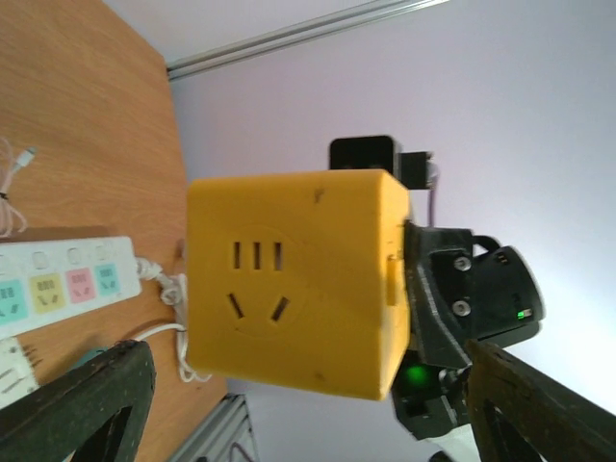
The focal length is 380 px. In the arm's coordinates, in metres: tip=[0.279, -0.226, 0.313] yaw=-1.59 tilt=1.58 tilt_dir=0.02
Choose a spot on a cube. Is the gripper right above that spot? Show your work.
Cube: at (294, 284)
Going straight down, the gripper lands at: (307, 361)
Offset right in the image ≈ -0.017 m
Offset up in the image ≈ 0.011 m
Image right, in the arm's axes = (cos(yaw), sin(yaw)) = (cos(-1.59), sin(-1.59)) = (-0.019, -1.000)
Image up, in the arm's axes = (-sin(yaw), cos(yaw)) = (1.000, -0.019)
Move = offset right × image right + offset up × image up = -0.017 × (-0.019, -1.000) + 0.011 × (1.000, -0.019) = (0.011, 0.017) m
Target = tip + move = (0.279, -0.226) + (0.011, 0.017) = (0.290, -0.209) m
Length of the move = √(0.011² + 0.017²) = 0.02025 m
Lined up (within 0.02 m)? 0.02025 ≥ 0.02, so no
